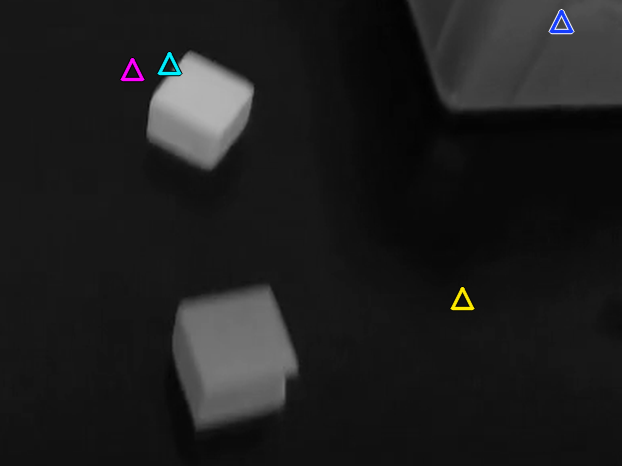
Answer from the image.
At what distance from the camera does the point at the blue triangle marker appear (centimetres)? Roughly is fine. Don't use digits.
Forty-six centimetres.
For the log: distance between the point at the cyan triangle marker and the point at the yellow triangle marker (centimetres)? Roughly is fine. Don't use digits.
Nineteen centimetres.
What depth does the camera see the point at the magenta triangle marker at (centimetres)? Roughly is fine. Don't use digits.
Forty-eight centimetres.
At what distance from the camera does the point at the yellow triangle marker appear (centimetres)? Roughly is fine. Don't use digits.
Forty-four centimetres.
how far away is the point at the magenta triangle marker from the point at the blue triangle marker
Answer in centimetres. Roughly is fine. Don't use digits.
Twenty-one centimetres.
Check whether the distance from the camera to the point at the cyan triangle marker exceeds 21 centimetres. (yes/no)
Yes.
